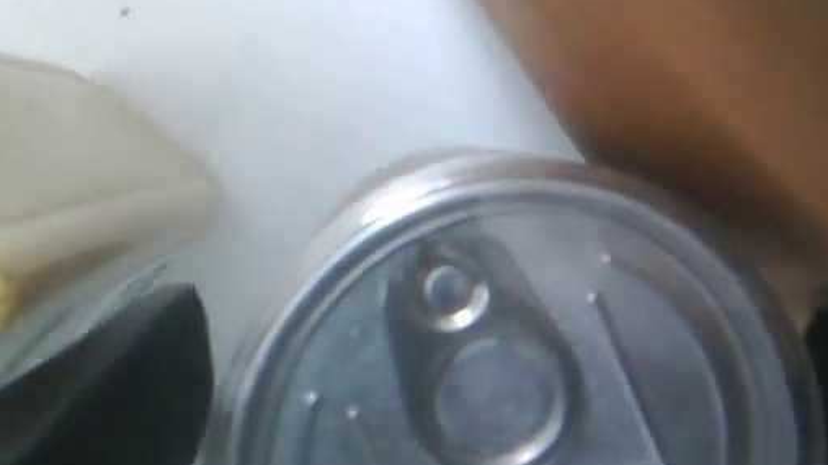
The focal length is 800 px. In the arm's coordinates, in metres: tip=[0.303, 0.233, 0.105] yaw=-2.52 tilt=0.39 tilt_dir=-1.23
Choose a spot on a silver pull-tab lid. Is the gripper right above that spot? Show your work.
Silver pull-tab lid: at (520, 382)
Going straight down, the gripper lands at: (513, 379)
Gap right in the picture ≈ -0.003 m
Gap up in the picture ≈ 0.007 m
Picture right, in the arm's axes = (cos(yaw), sin(yaw)) = (cos(-2.52), sin(-2.52)) = (-0.813, -0.582)
Picture up, in the arm's axes = (-sin(yaw), cos(yaw)) = (0.582, -0.813)
Move = gap right × picture right + gap up × picture up = -0.003 × (-0.813, -0.582) + 0.007 × (0.582, -0.813) = (0.007, -0.004) m
Goal = tip + move = (0.303, 0.233) + (0.007, -0.004) = (0.310, 0.229) m
Distance to move = √(0.007² + (-0.004)²) = 0.008 m
Lined up (within 0.02 m)? 0.008 < 0.02, so yes
